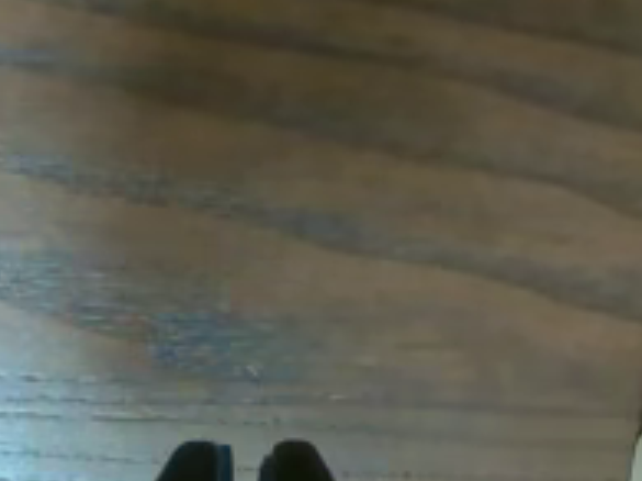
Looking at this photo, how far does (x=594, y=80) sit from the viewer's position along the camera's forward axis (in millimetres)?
156

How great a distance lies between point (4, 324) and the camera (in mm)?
148

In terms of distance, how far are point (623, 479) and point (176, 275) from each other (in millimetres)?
73

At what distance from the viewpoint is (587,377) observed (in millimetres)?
162

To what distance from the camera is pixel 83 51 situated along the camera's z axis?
144mm

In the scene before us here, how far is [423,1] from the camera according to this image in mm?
151

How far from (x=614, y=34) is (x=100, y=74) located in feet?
0.243

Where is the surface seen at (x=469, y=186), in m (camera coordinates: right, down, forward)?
(0.021, -0.008, 0.156)

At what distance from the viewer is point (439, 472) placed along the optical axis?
0.527ft

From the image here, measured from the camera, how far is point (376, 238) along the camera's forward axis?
0.507 feet

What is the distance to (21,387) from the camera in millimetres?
149

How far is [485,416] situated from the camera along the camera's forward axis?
0.527 feet

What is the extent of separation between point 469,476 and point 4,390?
68 mm

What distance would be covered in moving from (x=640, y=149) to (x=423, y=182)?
0.107 feet

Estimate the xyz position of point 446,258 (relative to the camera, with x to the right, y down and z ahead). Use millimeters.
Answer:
(18, 2, 157)

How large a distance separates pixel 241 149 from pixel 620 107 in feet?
0.182

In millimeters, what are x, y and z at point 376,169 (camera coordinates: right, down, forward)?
(8, -10, 153)
